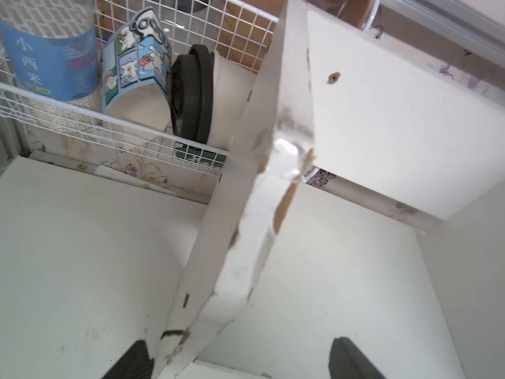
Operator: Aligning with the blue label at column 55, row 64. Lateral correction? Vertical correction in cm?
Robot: left by 13.1 centimetres; up by 8.6 centimetres
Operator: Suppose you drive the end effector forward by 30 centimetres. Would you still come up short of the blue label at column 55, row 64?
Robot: no
